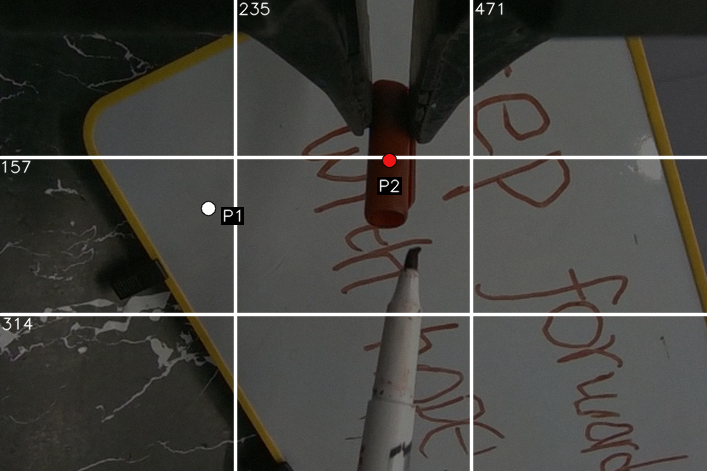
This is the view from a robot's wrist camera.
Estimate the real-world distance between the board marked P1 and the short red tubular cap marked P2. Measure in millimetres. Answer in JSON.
{"answer_mm": 180}
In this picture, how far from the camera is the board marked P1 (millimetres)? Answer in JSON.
{"answer_mm": 282}
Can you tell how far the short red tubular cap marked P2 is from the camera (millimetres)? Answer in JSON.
{"answer_mm": 131}
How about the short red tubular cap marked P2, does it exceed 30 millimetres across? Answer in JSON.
{"answer": false}
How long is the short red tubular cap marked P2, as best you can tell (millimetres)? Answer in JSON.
{"answer_mm": 40}
